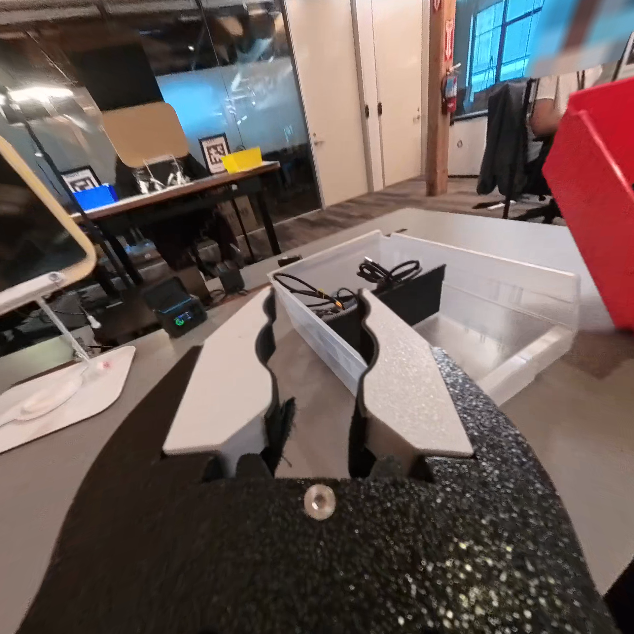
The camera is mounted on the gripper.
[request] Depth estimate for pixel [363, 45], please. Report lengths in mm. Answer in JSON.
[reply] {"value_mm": 3559}
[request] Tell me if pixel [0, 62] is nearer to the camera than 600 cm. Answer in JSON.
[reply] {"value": true}
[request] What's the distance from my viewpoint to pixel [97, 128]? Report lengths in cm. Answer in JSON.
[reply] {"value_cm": 281.2}
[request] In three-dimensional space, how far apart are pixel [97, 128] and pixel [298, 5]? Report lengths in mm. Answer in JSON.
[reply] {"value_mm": 2707}
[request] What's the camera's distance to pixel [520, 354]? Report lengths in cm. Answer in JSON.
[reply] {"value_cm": 24.3}
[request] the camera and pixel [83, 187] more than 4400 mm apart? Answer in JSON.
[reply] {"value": false}
